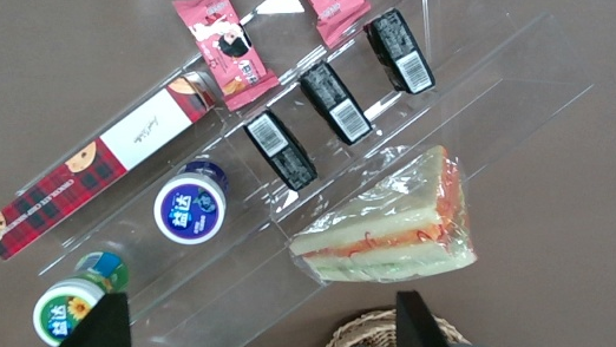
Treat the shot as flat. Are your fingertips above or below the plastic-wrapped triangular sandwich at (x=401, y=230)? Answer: The fingertips appear below the plastic-wrapped triangular sandwich at (x=401, y=230) in the shot.
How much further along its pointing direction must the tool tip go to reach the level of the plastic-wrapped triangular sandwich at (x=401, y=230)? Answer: Around 0.145 meters to go.
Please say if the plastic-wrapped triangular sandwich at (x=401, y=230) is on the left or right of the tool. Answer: I'm going with right.
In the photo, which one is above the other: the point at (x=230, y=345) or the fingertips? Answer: The fingertips appear above the point at (x=230, y=345) in the photo.
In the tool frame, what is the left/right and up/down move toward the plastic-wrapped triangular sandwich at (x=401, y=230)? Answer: It's 0.080 meters right and 0.026 meters down.
